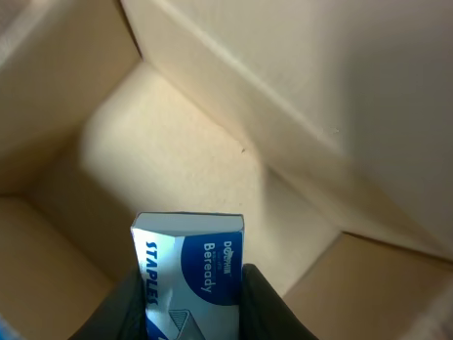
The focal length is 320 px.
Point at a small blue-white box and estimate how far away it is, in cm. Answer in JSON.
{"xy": [188, 243], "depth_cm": 7.8}
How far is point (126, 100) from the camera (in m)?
0.223
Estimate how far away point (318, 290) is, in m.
0.186
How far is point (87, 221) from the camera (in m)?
0.221
